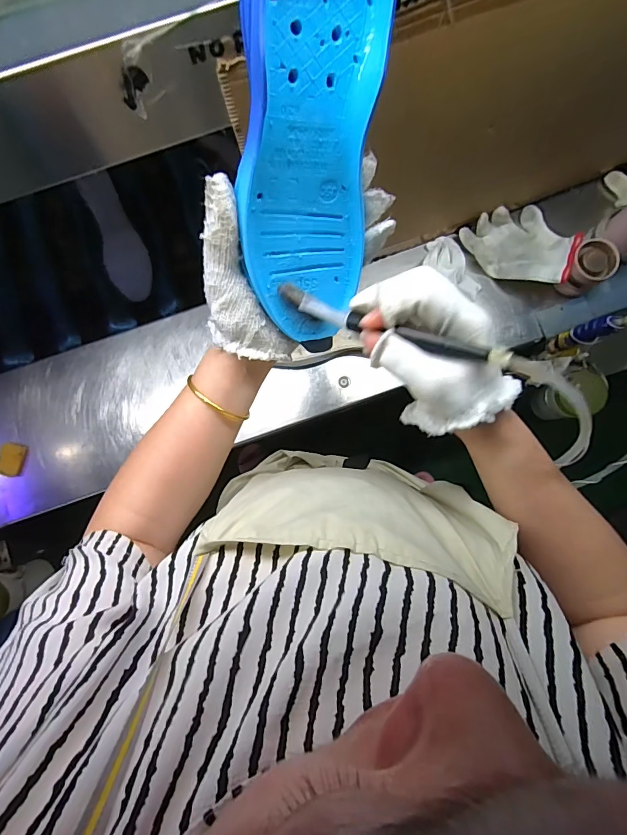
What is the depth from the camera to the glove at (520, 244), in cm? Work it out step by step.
Edge pixels: (459, 232), (582, 242)
Actual size across the line of sight ≈ 19.7 cm
Apparent size = √((582 − 459)² + (242 − 232)²) = 123 px
Focal length ≈ 410 px
Depth = focal length × actual size / apparent size = 410 × 19.7 / 123 = 65.7 cm
